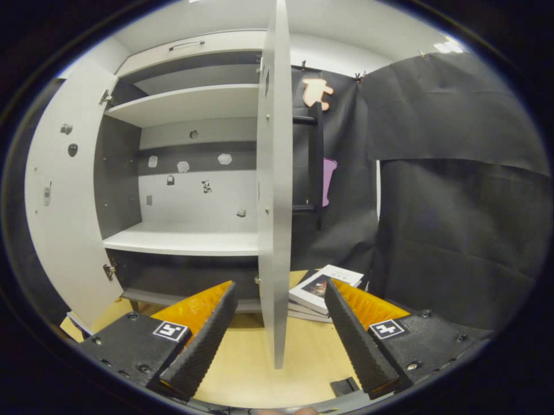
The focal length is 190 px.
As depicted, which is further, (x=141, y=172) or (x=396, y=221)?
(x=396, y=221)

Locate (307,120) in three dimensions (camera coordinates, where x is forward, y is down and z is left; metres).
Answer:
(0.156, -0.095, -0.029)

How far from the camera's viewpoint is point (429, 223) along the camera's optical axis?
1.802 ft

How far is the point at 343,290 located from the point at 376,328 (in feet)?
0.20

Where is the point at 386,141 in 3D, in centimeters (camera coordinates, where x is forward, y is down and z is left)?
(73.5, -37.6, -54.7)

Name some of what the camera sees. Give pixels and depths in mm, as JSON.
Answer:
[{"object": "cabinet shelves", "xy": [183, 242], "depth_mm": 427}]

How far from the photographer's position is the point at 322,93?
84.8 cm

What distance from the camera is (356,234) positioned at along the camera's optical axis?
96.6cm

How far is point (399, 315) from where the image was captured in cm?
7.3

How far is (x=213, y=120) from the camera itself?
521 millimetres

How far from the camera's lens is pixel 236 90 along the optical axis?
352 mm

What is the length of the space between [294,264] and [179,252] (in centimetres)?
73.7

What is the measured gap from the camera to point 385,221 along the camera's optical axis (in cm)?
84.5

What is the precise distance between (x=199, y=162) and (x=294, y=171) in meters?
0.49

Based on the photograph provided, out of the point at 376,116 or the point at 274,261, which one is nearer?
the point at 274,261

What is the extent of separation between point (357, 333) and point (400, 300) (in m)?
0.94

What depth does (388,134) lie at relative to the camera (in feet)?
2.36

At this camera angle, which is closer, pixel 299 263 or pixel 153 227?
pixel 153 227
